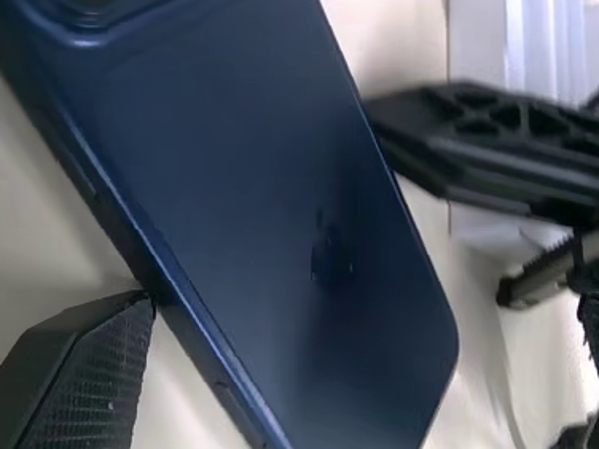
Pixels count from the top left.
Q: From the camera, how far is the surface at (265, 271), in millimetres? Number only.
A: 110
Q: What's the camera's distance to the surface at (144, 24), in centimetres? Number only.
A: 9.5
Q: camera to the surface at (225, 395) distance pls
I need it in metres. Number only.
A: 0.109
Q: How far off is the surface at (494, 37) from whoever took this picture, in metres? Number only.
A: 0.209
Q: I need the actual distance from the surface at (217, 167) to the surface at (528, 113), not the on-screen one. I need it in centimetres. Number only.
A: 8.4
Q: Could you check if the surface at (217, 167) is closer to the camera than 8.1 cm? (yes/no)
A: no
